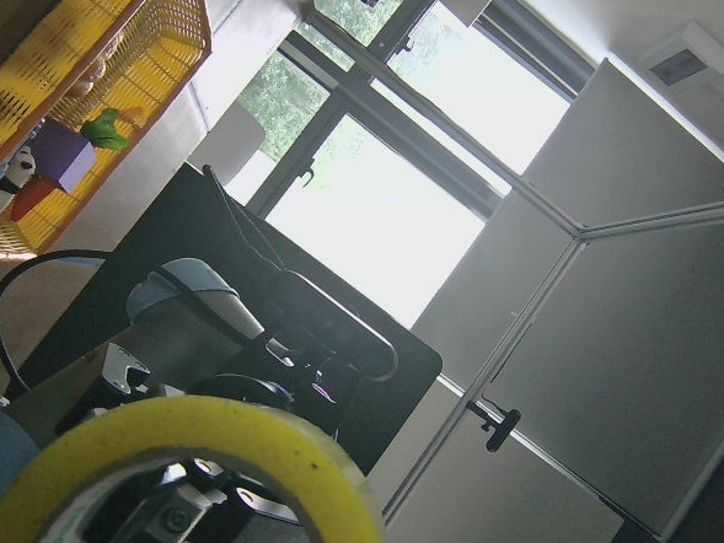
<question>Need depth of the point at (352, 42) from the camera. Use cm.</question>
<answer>144.6 cm.</answer>
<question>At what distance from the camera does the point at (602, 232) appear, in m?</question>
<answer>Depth: 1.457 m.</answer>
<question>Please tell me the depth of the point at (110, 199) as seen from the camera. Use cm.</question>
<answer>Somewhere near 110.8 cm.</answer>
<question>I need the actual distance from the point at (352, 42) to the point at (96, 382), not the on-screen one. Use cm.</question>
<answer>Around 137.7 cm.</answer>
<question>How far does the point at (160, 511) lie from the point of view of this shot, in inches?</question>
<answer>7.7 in from the camera.</answer>
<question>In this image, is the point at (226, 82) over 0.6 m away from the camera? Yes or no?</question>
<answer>yes</answer>
